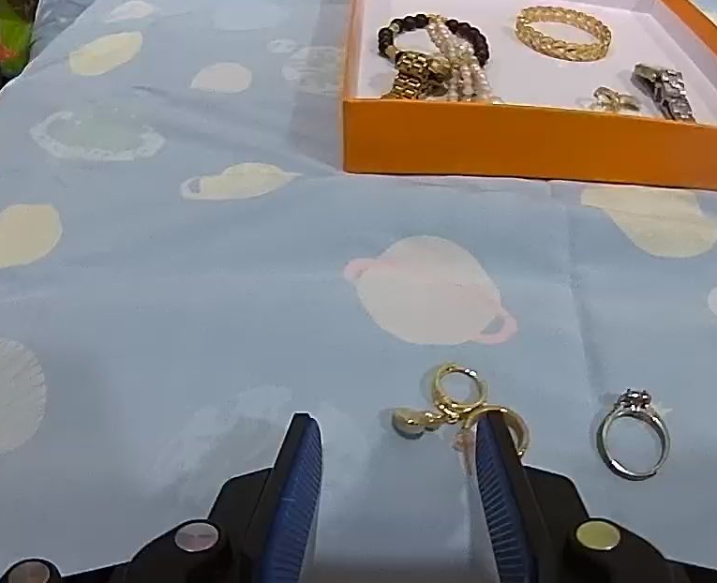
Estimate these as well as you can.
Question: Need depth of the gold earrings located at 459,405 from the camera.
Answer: Approx. 145 millimeters.

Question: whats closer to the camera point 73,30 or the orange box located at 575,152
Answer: The orange box located at 575,152.

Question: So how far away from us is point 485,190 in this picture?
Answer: Approx. 197 millimeters.

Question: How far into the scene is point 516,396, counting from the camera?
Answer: Approx. 147 millimeters.

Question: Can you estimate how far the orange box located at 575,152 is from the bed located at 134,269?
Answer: Approx. 158 millimeters.

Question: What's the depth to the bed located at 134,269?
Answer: Approx. 177 millimeters.

